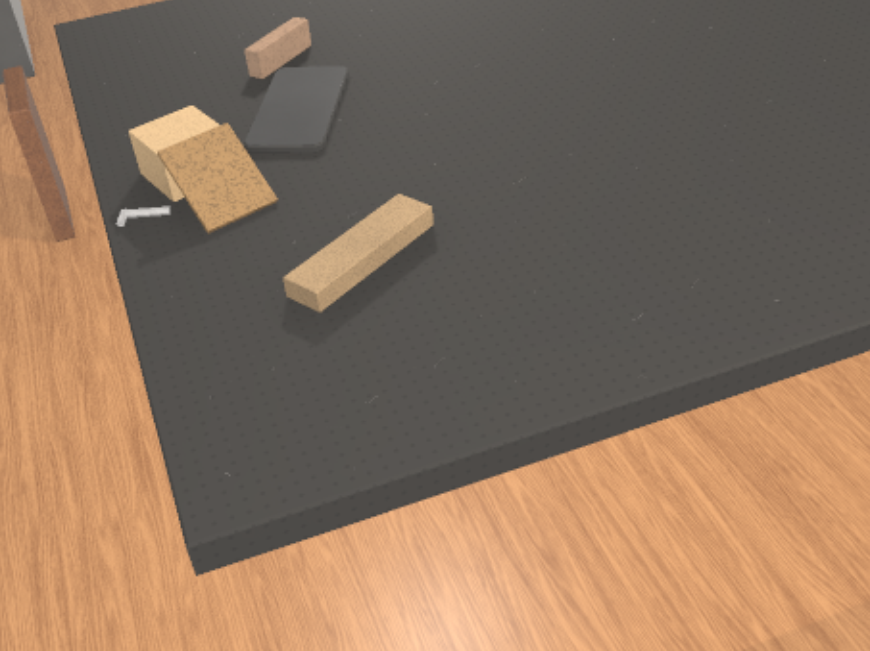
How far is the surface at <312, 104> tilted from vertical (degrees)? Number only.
90

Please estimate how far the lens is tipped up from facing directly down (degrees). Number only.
50

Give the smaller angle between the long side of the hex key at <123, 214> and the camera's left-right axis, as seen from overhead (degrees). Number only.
2

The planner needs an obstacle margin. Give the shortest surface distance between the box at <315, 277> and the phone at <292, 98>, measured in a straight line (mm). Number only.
127

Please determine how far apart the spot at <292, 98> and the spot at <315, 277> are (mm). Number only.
300

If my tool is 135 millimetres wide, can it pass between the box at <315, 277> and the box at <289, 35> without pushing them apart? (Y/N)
Y

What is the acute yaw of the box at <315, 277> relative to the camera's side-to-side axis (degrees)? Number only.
52

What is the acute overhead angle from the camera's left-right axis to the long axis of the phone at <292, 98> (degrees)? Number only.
85

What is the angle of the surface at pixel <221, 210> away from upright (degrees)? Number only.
55

